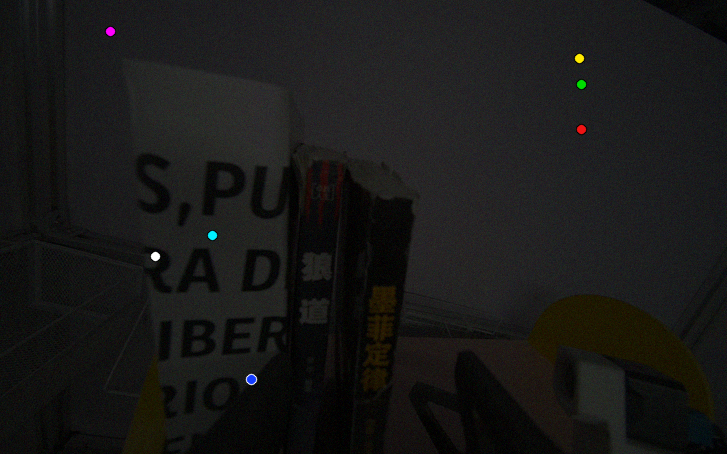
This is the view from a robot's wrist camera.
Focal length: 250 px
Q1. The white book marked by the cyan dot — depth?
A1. ~7.0 centimetres

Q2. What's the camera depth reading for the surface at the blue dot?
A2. ~8.3 centimetres

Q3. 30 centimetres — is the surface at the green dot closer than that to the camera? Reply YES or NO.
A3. NO

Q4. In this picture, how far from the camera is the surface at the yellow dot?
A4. ~39.5 centimetres

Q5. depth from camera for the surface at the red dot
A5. ~42.5 centimetres

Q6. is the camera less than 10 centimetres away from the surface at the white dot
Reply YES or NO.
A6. YES

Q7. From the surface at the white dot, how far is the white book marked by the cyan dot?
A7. ~1.6 centimetres

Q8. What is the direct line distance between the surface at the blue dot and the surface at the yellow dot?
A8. ~56.2 centimetres

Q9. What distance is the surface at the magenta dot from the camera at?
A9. ~34.1 centimetres

